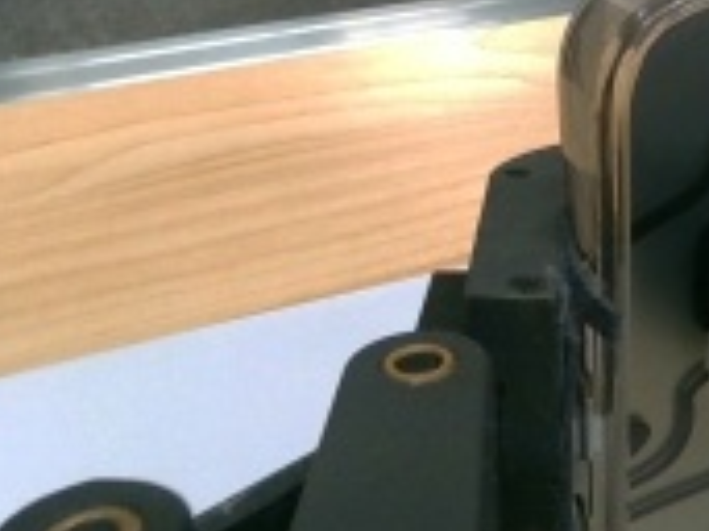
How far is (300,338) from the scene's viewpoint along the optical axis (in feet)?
0.751

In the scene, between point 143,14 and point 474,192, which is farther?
point 143,14

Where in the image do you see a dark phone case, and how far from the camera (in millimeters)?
(677, 168), 65 millimeters

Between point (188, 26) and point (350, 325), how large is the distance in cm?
109.9

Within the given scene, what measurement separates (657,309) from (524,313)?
11 millimetres

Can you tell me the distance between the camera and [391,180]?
0.276m

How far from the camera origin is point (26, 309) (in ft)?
0.849

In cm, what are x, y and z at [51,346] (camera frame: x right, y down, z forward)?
(-7.4, 2.0, 25.3)

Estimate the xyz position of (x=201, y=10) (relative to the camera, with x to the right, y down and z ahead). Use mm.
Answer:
(-200, -346, 1271)

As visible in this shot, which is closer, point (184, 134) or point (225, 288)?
point (225, 288)

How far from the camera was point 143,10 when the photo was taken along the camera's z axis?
4.178 feet

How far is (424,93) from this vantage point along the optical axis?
0.294 meters

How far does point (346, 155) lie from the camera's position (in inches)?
11.10

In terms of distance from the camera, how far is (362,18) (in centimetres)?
123.9

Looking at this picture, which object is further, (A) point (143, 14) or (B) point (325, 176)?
(A) point (143, 14)

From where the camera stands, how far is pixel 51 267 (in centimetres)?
26.5

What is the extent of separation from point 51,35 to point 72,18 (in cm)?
3.7

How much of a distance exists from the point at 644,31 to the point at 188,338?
18.3 cm
